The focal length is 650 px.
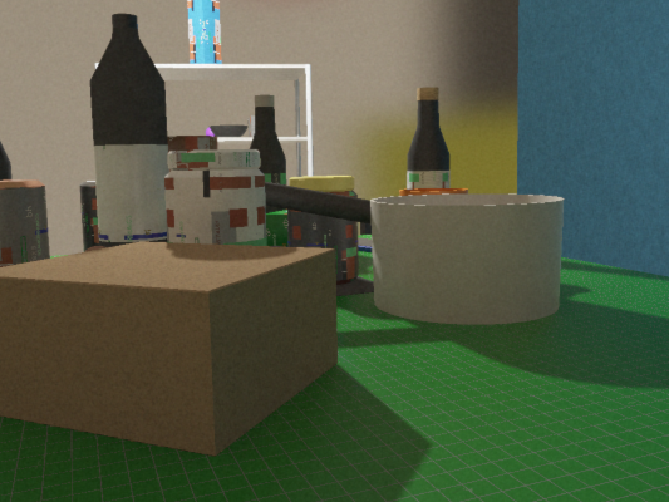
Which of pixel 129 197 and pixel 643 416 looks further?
pixel 129 197

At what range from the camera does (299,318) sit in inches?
14.52

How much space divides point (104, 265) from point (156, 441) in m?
0.109

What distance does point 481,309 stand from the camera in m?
0.515

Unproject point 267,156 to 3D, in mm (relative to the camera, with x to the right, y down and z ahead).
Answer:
(-98, -140, 953)

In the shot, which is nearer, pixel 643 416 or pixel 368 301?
pixel 643 416

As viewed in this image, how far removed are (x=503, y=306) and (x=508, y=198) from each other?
165mm

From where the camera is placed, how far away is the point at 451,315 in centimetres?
52.0

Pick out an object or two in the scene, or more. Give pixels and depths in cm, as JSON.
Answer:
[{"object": "box", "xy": [152, 339], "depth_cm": 29.9}, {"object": "pot", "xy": [453, 251], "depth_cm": 51.1}, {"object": "bottle", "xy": [129, 139], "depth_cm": 75.6}]

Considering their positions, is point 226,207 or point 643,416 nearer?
point 643,416

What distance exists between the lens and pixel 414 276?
53.0cm

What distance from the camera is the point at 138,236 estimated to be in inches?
30.42

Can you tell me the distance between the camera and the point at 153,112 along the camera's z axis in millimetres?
769

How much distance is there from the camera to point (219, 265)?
1.166 ft

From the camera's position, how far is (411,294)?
53.5 cm

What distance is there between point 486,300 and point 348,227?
21.0 cm

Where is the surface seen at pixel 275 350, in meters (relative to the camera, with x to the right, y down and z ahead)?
(-0.031, 0.053, 0.344)

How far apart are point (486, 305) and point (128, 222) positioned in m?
0.450
